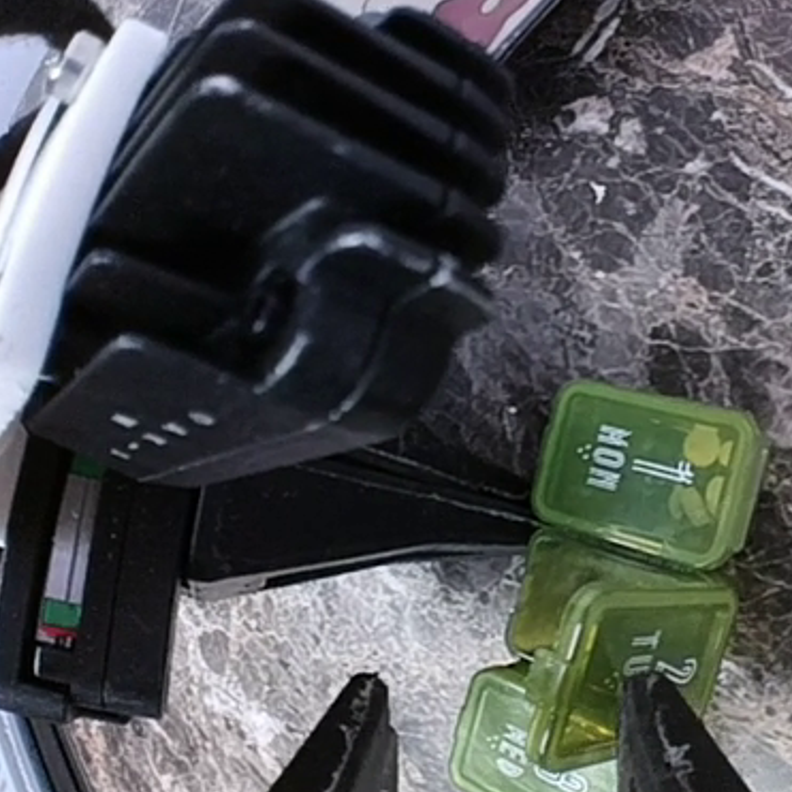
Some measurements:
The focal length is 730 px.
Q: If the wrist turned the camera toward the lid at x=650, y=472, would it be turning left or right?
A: right
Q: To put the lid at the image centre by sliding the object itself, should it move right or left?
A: left
